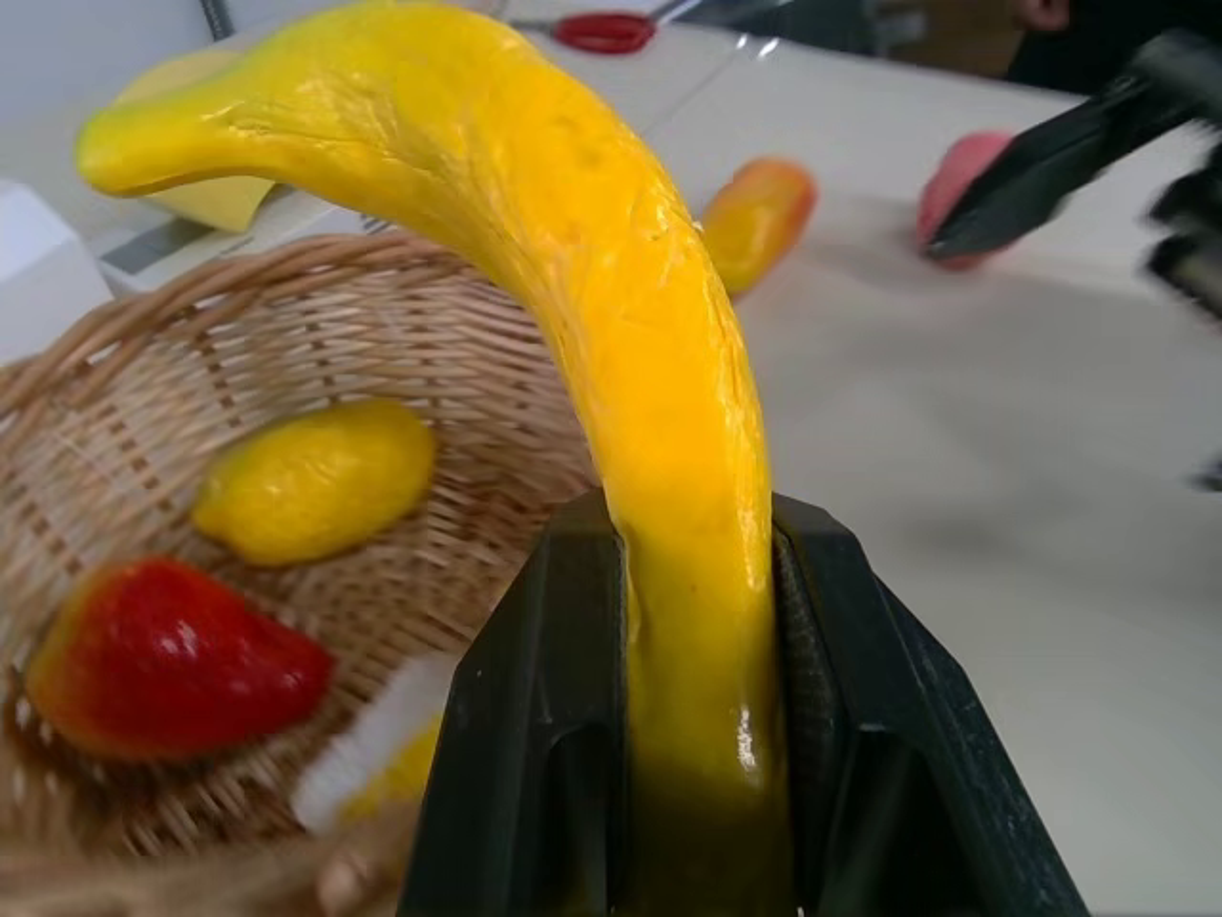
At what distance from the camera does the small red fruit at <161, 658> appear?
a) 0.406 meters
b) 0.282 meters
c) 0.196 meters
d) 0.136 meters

c

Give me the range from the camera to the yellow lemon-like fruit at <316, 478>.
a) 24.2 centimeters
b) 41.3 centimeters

a

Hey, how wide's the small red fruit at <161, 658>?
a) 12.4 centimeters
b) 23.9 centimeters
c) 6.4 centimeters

c

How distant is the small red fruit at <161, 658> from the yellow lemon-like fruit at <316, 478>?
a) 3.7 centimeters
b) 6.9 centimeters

b

